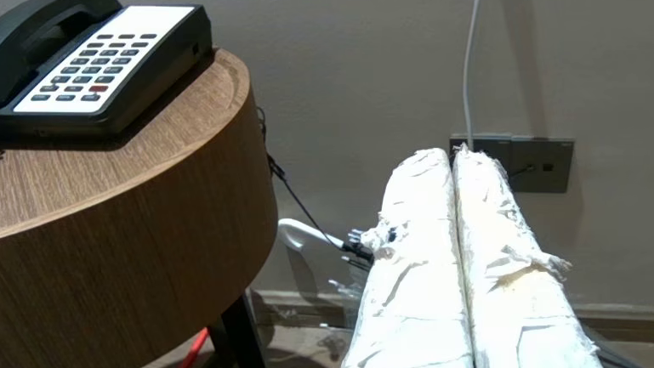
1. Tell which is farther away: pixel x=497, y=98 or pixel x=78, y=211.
pixel x=497, y=98
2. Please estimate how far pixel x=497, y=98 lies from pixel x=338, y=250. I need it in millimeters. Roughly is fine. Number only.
371
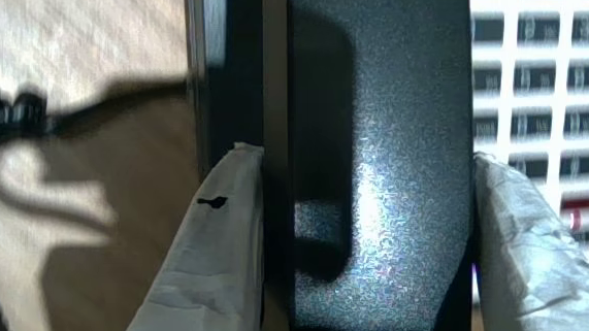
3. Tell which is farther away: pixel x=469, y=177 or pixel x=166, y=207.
pixel x=166, y=207
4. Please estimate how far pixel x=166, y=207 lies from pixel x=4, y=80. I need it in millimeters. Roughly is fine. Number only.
70
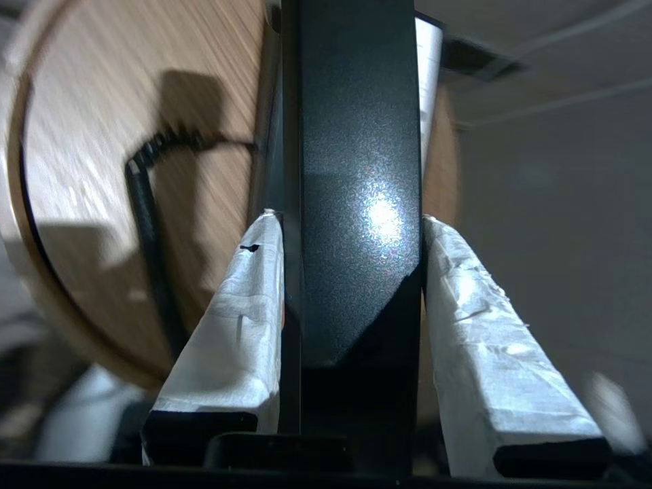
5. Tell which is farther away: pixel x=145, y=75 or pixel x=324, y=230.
pixel x=145, y=75
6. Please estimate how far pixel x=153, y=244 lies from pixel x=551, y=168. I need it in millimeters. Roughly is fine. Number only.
853
